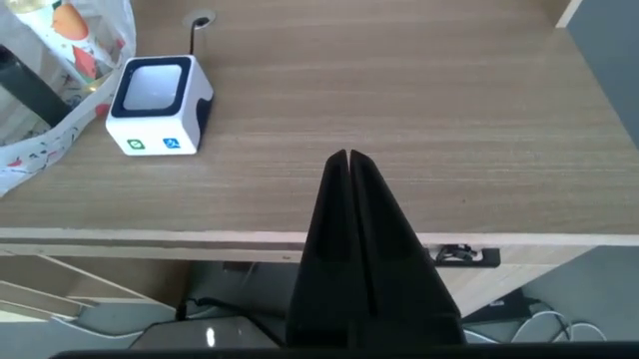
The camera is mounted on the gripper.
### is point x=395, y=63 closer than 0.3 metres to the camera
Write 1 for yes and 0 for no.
0

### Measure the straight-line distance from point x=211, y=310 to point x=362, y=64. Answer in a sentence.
The distance separating point x=211, y=310 and point x=362, y=64 is roughly 0.881 metres.

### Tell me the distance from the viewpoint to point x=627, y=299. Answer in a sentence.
The estimated depth of point x=627, y=299 from the camera is 1.017 metres.

